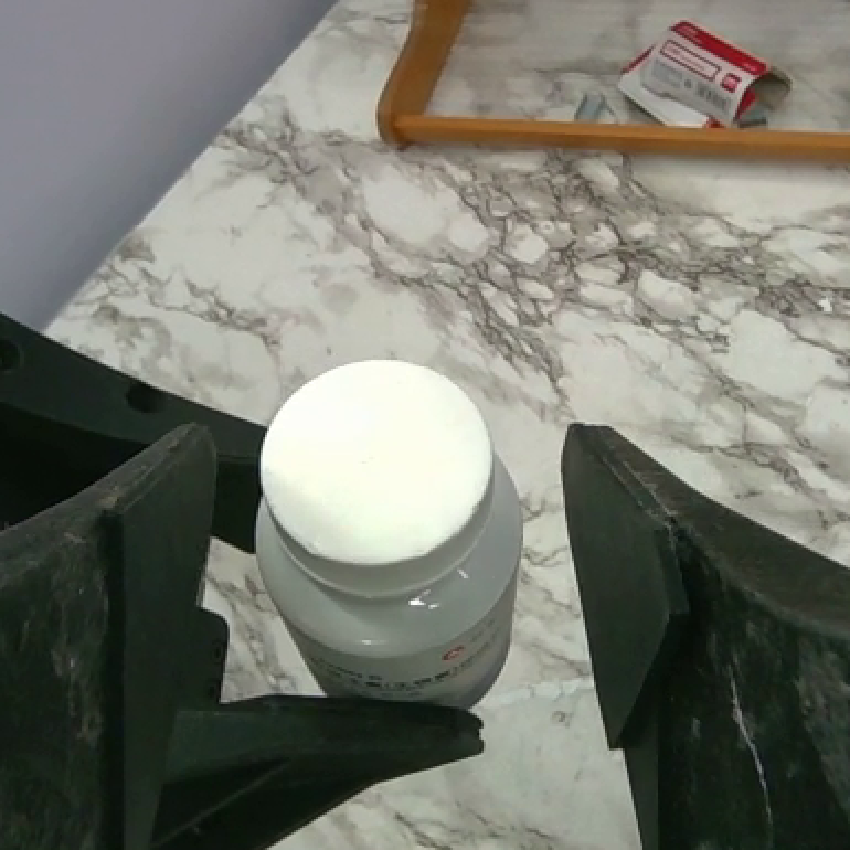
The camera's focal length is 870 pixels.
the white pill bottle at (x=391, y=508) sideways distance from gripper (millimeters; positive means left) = -1
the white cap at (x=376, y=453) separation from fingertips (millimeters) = 7
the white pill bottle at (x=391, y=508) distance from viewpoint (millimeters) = 137
